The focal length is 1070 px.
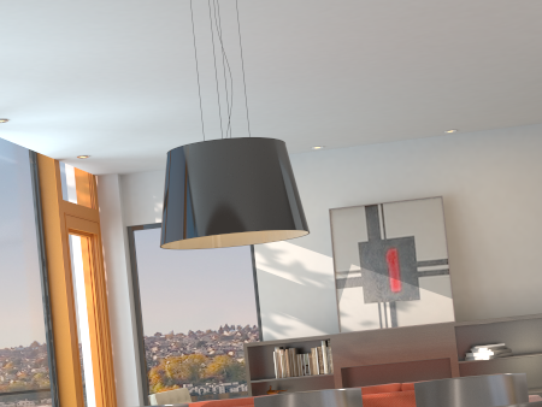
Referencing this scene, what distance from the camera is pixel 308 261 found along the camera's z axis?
1151 centimetres

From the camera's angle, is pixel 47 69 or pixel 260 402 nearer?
pixel 260 402

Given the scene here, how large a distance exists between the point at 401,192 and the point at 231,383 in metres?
2.78

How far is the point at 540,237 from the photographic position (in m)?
11.1

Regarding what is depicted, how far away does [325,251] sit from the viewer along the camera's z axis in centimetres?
1150

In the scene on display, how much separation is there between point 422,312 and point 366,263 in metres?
0.78

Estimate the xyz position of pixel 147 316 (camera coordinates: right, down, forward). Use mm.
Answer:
(-1370, 1252, 11824)

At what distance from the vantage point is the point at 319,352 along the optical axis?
1077 centimetres

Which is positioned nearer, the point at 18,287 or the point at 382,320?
the point at 18,287

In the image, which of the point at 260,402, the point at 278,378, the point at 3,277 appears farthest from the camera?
the point at 278,378

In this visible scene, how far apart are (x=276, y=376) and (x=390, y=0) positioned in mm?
5258

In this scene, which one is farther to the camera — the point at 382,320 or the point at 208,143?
the point at 382,320

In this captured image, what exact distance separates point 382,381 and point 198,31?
5015mm

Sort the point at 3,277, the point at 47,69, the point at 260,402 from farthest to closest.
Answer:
1. the point at 3,277
2. the point at 47,69
3. the point at 260,402

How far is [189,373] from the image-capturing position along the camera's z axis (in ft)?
38.3

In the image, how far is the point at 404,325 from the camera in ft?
35.8

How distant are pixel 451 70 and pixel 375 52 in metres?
1.03

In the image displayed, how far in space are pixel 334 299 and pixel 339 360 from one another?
36.8 inches

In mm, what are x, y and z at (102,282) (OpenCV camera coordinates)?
(-1819, 858, 11585)

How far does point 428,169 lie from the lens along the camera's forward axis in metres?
11.4

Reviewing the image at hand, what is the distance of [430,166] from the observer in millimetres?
11407

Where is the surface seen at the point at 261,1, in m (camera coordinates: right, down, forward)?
(-0.05, -1.16, 6.29)

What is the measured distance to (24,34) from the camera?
6.48m
